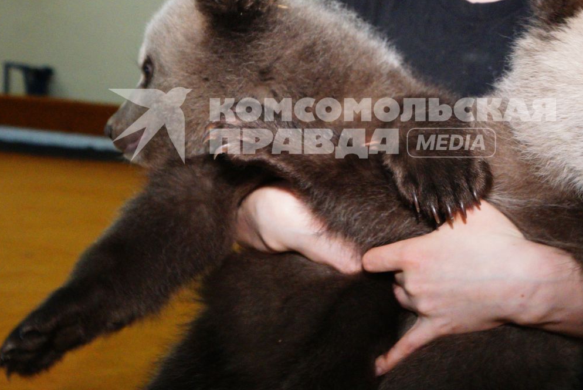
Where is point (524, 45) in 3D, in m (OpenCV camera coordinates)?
(0.54, -0.35, 1.57)

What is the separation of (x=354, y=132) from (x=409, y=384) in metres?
0.49

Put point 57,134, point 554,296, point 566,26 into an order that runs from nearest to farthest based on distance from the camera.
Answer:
point 554,296
point 566,26
point 57,134

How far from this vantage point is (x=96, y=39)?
418 inches

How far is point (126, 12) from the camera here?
10.2 meters

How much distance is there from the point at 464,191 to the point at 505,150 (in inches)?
9.2

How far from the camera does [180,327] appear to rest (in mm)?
1741

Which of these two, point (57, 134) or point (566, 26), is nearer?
point (566, 26)

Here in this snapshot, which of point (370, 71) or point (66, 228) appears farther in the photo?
point (66, 228)

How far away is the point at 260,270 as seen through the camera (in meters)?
1.59

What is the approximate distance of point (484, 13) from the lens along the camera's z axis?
1.75 m

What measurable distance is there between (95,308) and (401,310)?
0.62m

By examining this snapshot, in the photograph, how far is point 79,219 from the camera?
205 inches

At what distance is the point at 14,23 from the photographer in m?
11.7

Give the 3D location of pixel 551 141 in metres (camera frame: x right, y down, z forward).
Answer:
(0.55, -0.11, 1.44)

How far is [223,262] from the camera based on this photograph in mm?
1652

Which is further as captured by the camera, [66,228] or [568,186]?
[66,228]

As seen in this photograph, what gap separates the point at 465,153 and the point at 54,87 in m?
10.5

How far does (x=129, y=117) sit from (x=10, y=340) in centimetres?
65

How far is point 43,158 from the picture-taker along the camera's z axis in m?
8.95

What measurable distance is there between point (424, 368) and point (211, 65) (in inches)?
32.3

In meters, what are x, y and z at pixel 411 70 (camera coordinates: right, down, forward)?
(0.30, -0.31, 1.71)

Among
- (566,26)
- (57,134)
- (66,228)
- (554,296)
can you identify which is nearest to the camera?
(554,296)
